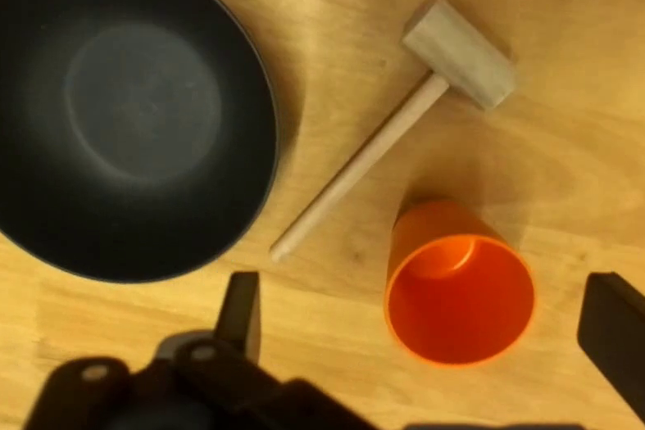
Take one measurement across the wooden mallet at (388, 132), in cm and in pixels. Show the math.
Actual span ≈ 17.9 cm
Edges: (271, 257), (480, 34)
Span in pixels = √((480 - 271)² + (257 - 34)²) = 306 px
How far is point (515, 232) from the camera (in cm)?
37.9
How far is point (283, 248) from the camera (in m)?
0.381
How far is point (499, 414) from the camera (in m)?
0.435
